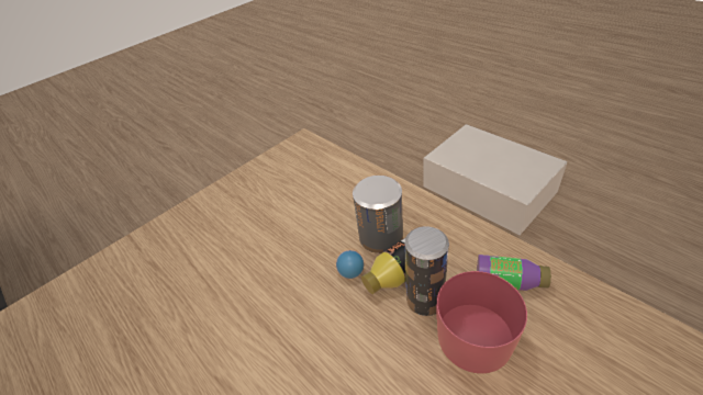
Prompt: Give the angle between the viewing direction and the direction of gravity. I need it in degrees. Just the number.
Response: 47

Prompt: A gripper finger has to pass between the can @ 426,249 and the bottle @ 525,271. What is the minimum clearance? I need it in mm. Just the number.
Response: 49

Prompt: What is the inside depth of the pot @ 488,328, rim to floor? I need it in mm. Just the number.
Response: 72

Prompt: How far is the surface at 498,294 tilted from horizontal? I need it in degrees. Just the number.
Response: 87

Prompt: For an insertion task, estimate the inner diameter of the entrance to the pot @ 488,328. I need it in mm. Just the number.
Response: 101

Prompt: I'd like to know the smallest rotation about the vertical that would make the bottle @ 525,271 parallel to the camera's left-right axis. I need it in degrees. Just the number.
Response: 13

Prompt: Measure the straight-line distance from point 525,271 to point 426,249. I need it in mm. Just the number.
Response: 168

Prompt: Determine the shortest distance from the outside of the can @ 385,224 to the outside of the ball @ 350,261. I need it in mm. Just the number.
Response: 26

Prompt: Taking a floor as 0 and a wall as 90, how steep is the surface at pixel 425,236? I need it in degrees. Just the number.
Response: 0

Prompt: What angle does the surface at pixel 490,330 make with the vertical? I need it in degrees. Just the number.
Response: 90

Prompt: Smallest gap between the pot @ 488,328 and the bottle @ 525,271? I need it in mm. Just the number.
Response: 23

